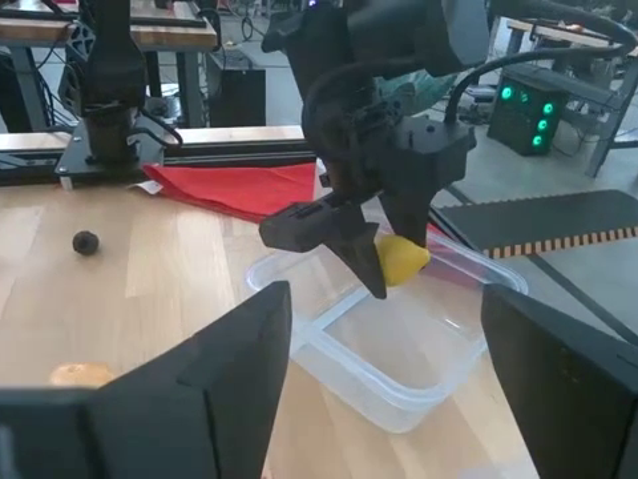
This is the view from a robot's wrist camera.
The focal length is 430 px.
### How much distance separates the camera from the surface at column 451, row 418 in centimetres?
30.8 centimeters

### Please give distance of the surface at column 382, row 76 from the surface at column 467, row 431. Answer in centimetres.
25.1 centimeters

### Which is further into the scene, the surface at column 382, row 76 or the surface at column 399, row 206?
The surface at column 399, row 206

### Is the surface at column 293, row 435 more in the foreground than the surface at column 148, row 36? (Y/N)
Y

### Tell me how far into the scene the surface at column 398, row 261 sits, measured from the camera. Answer in centimetres.
33.8 centimeters

